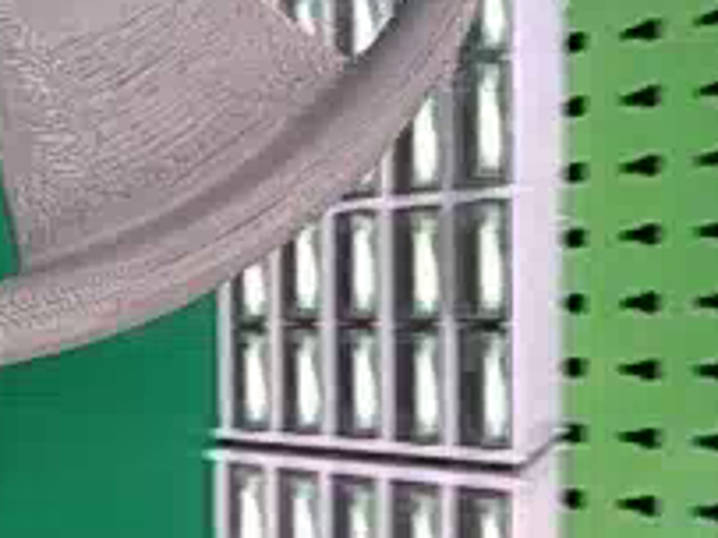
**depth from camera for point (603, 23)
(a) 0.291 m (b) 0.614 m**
b

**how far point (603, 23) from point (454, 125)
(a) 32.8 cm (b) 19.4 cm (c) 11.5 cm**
b

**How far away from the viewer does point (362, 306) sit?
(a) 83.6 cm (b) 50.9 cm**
b

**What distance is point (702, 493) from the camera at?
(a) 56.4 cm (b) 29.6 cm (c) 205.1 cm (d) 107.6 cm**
a

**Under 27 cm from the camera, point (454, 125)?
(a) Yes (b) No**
b

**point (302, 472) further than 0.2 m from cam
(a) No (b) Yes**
b

